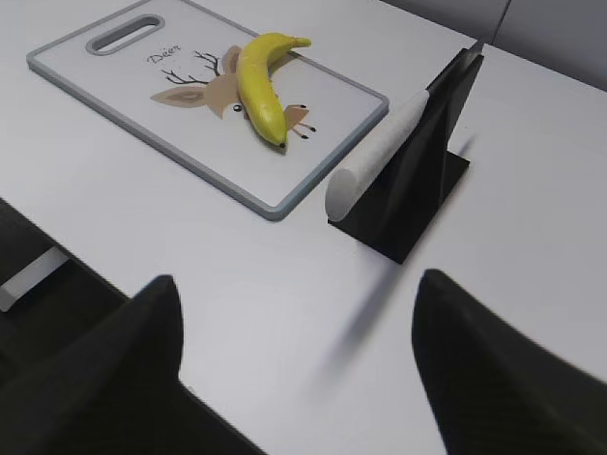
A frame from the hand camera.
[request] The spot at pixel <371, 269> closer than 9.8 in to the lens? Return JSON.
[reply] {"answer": false}
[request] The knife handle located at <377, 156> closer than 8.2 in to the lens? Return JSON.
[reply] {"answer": false}
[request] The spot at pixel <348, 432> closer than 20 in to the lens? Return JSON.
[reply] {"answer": true}
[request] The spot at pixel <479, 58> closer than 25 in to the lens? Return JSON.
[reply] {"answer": true}
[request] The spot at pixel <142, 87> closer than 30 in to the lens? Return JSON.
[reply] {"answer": true}
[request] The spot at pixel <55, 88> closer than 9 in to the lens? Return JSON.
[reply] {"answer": false}
